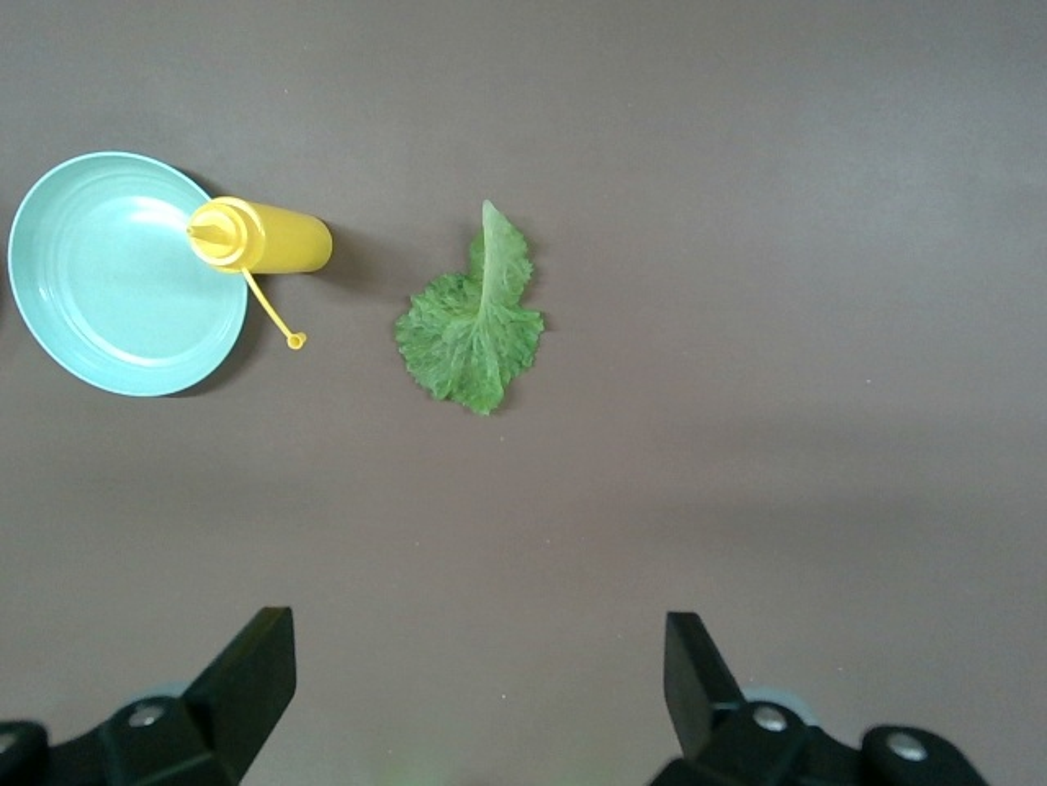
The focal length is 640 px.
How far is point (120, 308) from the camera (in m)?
0.55
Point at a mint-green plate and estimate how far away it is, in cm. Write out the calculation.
Location: (118, 298)
Endpoints: (74, 159), (172, 392)
Span in the image = sqrt((172 - 74)**2 + (392 - 159)**2) = 253 px
Physical span ~ 19.9 cm
Depth = focal length * physical span / span in the image = 640 * 19.9 / 253 = 50.3 cm
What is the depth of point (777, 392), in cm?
55.0
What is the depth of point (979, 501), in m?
0.57
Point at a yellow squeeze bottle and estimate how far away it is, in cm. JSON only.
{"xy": [238, 236], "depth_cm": 38.7}
